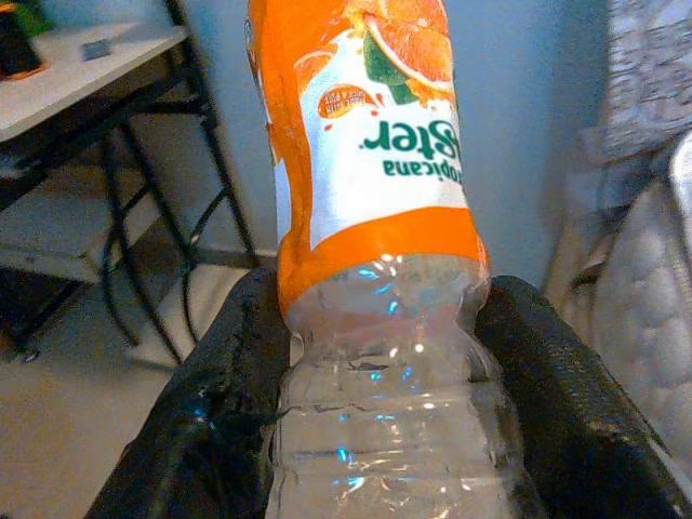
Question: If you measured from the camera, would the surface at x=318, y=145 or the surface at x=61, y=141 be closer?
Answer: the surface at x=318, y=145

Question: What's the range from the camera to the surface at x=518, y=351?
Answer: The depth is 7.2 centimetres.

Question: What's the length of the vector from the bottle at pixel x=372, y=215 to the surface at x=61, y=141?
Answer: Estimated: 64.9 centimetres.

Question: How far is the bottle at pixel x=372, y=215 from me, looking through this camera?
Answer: Close to 7.3 centimetres.

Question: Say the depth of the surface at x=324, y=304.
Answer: It's roughly 7.3 centimetres from the lens.

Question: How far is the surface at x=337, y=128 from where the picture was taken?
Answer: That's 8.1 centimetres.

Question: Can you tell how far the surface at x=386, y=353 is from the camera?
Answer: It's about 6.9 centimetres away.

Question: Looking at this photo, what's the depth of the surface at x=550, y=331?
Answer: 7.0 centimetres from the camera.

